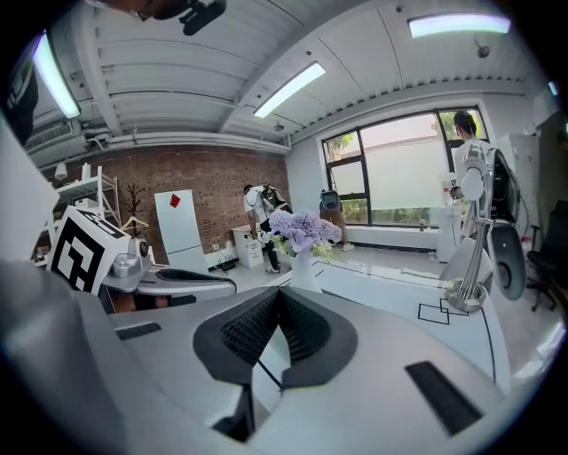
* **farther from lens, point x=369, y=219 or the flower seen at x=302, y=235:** point x=369, y=219
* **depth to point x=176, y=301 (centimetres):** 9.5
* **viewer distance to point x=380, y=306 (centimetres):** 31.1
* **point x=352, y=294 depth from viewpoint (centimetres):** 39.4
